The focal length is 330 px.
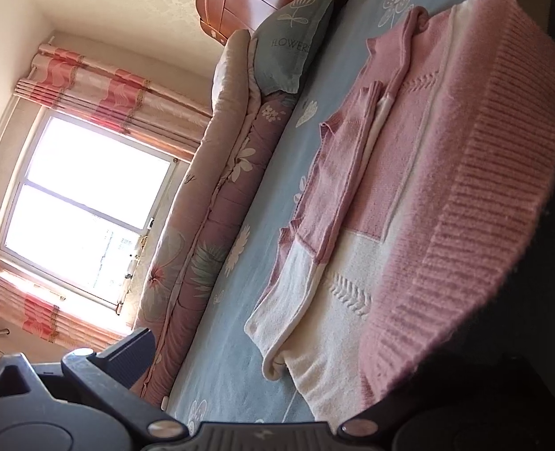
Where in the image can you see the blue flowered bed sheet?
(248, 265)

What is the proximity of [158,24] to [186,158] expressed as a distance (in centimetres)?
103.4

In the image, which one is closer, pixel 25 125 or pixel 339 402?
pixel 339 402

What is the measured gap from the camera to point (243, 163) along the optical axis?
39.41 inches

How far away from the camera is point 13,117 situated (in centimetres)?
208.2

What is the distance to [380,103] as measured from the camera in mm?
354

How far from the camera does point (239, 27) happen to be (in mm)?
1410

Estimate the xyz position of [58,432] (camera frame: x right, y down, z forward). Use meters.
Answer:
(-0.046, 0.043, 0.048)

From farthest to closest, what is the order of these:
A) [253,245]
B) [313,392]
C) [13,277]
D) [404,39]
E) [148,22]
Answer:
[13,277]
[148,22]
[253,245]
[404,39]
[313,392]

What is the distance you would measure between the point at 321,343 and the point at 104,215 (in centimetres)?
259.1

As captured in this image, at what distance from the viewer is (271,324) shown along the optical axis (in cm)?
39.8

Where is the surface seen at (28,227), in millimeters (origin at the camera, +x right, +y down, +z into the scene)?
(-2126, -35, 2270)

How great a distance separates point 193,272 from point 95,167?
6.466 feet

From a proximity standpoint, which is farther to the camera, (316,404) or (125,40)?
(125,40)

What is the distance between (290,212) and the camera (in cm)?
56.8

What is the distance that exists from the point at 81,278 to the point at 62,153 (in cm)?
107.8

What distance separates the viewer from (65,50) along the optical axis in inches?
82.11

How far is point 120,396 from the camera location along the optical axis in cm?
6.6

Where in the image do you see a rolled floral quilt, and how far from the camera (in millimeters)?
(213, 202), 1017 millimeters

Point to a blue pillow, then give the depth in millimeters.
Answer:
[293,46], 875 millimeters
